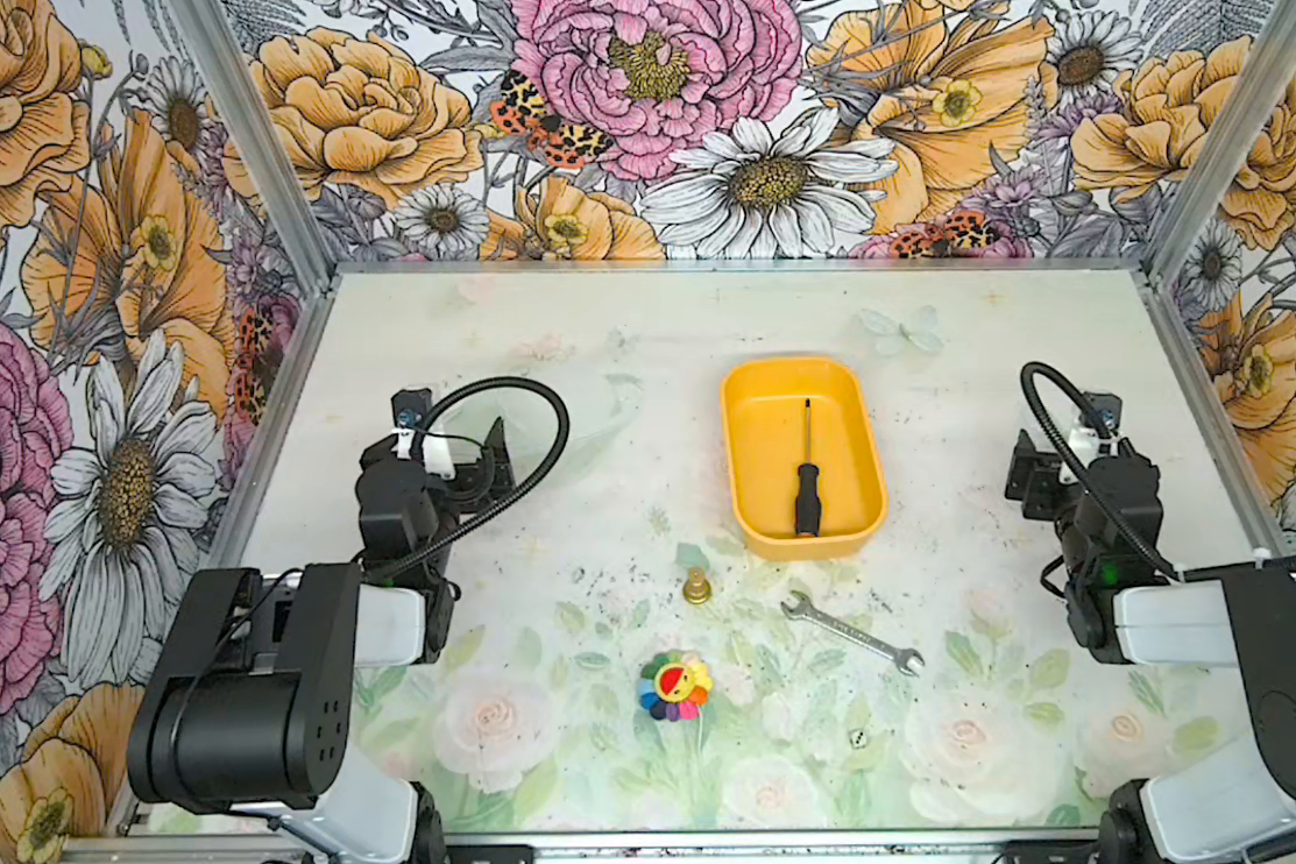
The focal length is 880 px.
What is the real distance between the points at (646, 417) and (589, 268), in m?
0.291
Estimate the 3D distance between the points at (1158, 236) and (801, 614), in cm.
76.4
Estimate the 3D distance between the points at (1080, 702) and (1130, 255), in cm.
68.3
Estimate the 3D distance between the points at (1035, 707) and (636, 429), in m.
0.523
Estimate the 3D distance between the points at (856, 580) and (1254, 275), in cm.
62.9
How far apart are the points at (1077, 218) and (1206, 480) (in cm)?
39.3
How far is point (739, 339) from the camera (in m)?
1.161
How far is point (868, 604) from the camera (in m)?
0.925
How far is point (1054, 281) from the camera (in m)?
1.242
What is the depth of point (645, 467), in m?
1.035
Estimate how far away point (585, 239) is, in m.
1.253
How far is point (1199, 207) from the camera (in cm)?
117.7
